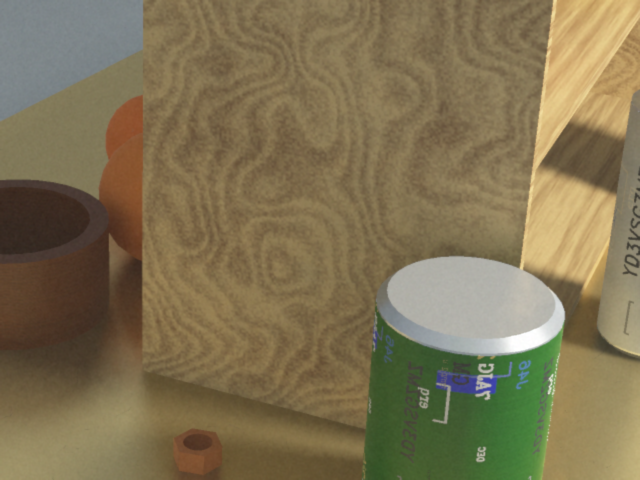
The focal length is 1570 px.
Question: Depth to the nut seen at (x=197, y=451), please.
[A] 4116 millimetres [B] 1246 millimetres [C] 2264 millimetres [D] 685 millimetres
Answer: [D] 685 millimetres

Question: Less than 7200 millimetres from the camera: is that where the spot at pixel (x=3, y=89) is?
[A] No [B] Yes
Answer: [B] Yes

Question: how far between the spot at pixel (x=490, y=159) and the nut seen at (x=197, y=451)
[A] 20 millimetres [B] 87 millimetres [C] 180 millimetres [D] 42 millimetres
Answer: [C] 180 millimetres

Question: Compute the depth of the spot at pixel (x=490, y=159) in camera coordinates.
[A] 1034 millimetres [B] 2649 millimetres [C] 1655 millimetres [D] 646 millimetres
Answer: [D] 646 millimetres

